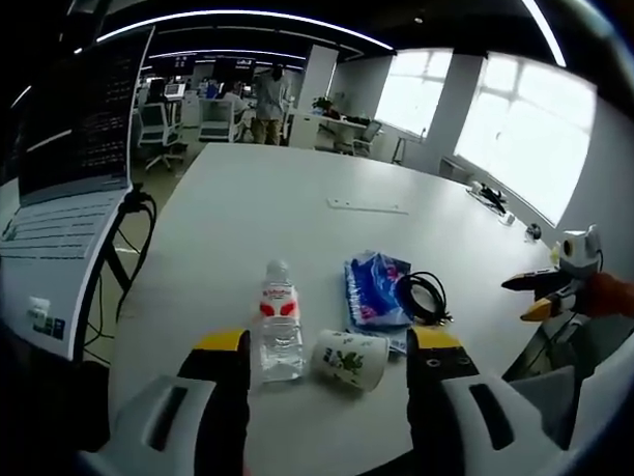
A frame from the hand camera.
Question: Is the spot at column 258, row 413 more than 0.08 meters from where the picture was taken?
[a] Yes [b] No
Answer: a

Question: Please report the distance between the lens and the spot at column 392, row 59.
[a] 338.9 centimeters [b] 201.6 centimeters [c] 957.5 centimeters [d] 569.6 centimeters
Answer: a

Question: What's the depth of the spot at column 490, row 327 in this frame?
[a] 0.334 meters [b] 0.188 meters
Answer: a

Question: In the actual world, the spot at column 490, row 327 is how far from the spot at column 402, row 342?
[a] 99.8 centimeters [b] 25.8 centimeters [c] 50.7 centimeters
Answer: b

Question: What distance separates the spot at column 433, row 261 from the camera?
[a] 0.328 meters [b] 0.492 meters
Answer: b

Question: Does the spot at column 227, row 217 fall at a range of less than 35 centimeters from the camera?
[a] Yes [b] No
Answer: b

